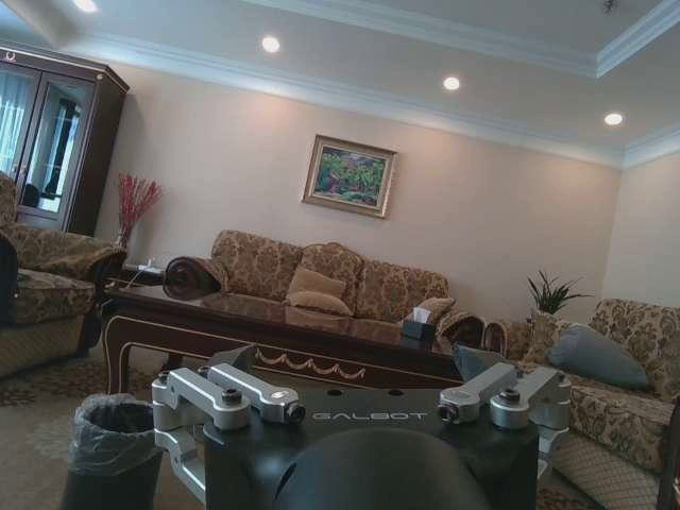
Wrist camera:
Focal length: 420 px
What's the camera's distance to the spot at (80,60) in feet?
About 11.0 feet.
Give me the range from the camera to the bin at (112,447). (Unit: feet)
About 3.2 feet.
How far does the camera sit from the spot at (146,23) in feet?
About 11.5 feet.
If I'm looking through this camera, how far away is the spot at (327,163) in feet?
About 12.7 feet.
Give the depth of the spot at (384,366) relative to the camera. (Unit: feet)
About 5.6 feet.
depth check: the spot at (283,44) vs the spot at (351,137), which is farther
The spot at (351,137).
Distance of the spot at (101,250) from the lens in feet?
About 7.6 feet.
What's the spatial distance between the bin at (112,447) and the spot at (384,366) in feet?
About 3.4 feet.
